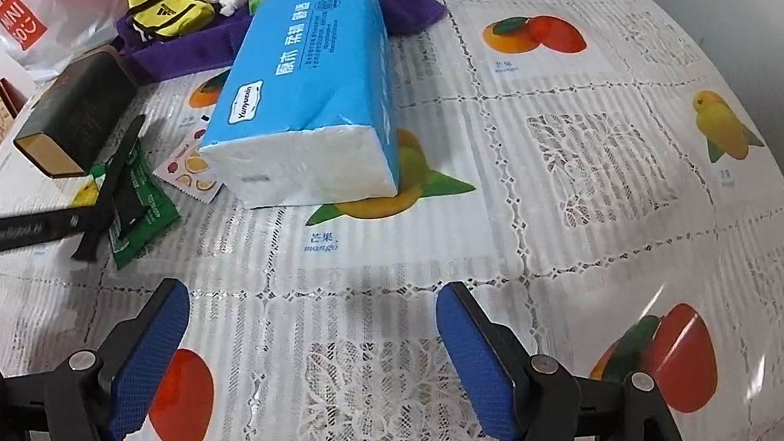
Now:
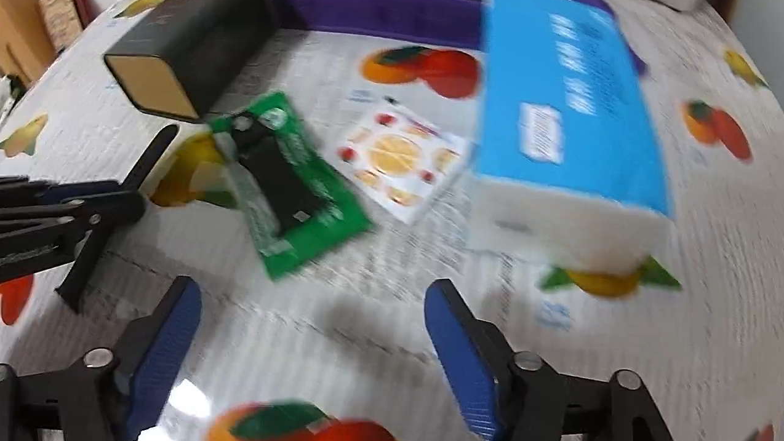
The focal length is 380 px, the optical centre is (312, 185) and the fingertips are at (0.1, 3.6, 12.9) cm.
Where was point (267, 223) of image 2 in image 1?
[118, 232]
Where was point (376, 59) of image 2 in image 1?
[201, 89]
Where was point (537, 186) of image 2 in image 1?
[237, 141]
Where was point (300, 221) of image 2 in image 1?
[133, 224]
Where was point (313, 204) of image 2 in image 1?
[144, 209]
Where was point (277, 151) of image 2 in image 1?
[130, 180]
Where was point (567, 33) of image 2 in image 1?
[301, 16]
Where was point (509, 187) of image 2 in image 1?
[220, 149]
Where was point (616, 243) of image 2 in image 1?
[341, 165]
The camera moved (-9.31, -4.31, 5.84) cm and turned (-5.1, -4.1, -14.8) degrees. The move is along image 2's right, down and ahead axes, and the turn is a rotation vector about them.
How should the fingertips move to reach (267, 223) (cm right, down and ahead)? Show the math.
In image 1: (118, 232)
Lens distortion: too large to triangulate
Depth: about 18.8 cm
Right of the camera = (x - centre x) * depth / focal length = (267 - 312) * 18.8 / 380 = -2.2 cm
Down from the camera = (y - centre y) * depth / focal length = (223 - 185) * 18.8 / 380 = 1.9 cm
Offset = (right, down, depth) - fingertips = (-2.2, 1.9, 18.8) - (0.1, 3.6, 12.9) = (-2.3, -1.7, 5.9) cm
Between the fingers? no
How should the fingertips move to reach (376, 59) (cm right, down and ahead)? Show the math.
In image 1: (201, 89)
Lens distortion: too large to triangulate
Depth: about 25.9 cm
Right of the camera: about 4.6 cm
Down from the camera: about -9.0 cm
Offset = (right, down, depth) - fingertips = (4.6, -9.0, 25.9) - (0.1, 3.6, 12.9) = (4.5, -12.6, 13.0) cm
Between the fingers? no
